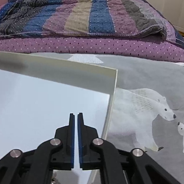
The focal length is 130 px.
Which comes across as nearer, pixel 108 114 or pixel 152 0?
pixel 108 114

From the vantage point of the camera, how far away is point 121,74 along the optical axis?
230 millimetres

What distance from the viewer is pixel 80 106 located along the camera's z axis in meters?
0.192

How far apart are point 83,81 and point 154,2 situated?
7.106 ft

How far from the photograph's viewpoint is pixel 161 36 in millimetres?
756

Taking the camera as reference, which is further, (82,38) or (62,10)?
(62,10)

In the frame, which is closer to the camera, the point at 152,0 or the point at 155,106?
the point at 155,106

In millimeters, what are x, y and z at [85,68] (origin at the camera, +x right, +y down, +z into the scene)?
(-10, -36, 199)

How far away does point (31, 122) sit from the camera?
0.173 meters

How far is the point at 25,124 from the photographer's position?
170mm

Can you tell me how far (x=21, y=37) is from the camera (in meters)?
0.773

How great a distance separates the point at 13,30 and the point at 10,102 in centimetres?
90.1

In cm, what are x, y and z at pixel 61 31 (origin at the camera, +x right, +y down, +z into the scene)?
(-19.2, -38.9, 75.0)

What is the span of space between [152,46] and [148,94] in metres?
0.676

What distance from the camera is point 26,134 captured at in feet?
0.530

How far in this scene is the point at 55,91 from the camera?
20.5 centimetres

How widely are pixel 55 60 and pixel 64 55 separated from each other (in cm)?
6.7

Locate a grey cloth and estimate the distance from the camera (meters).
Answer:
[167, 92], 0.208 meters
